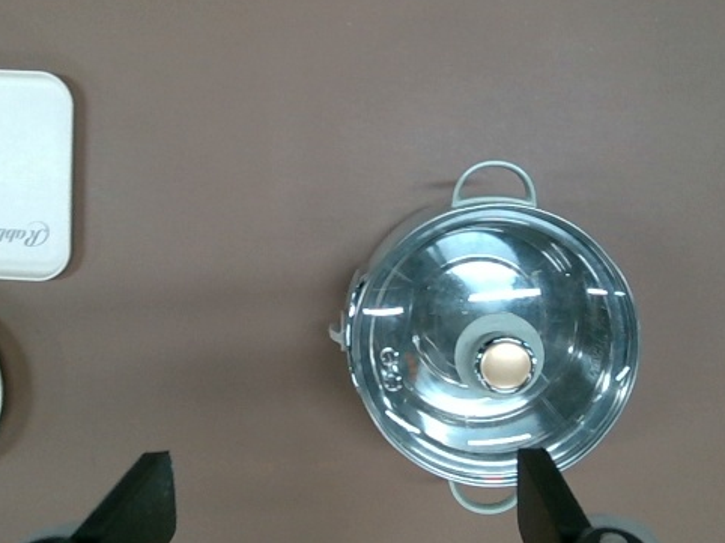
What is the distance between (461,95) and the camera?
1.958 ft

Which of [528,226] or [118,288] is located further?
[118,288]

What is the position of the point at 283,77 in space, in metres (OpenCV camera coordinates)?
(-0.083, -0.204, 0.605)

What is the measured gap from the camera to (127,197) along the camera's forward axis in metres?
0.628

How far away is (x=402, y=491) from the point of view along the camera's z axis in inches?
25.41

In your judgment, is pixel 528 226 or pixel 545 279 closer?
pixel 528 226

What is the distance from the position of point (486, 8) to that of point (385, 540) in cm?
58.3

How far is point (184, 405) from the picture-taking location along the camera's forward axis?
64.8 centimetres

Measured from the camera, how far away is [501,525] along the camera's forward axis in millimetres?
643

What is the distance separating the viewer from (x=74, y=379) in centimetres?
65.3

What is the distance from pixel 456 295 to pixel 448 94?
0.210 metres

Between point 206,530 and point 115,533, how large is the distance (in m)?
0.603

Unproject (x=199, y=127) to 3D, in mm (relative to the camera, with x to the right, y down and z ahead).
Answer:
(-172, -153, 616)

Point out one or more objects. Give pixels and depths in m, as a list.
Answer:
- pot (492,352): 0.447 m

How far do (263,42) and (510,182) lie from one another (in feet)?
0.975

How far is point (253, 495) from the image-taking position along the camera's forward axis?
65.5 centimetres

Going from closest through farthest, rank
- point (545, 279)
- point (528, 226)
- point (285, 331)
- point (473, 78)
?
point (528, 226)
point (545, 279)
point (473, 78)
point (285, 331)

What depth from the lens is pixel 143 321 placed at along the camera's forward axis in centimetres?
64.2
